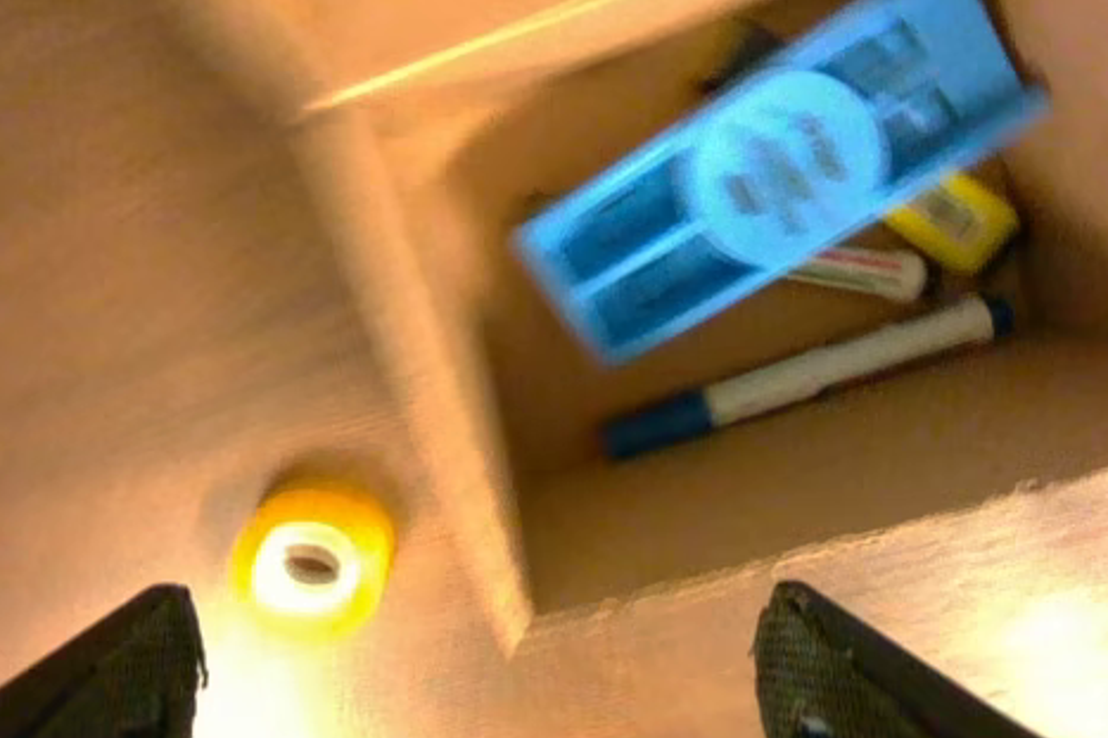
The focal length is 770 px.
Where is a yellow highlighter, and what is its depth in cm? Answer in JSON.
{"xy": [954, 224], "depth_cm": 24.1}
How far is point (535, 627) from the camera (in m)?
0.185
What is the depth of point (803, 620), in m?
0.083
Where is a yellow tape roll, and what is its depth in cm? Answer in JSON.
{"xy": [311, 549], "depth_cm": 28.1}
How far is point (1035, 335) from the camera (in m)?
0.250
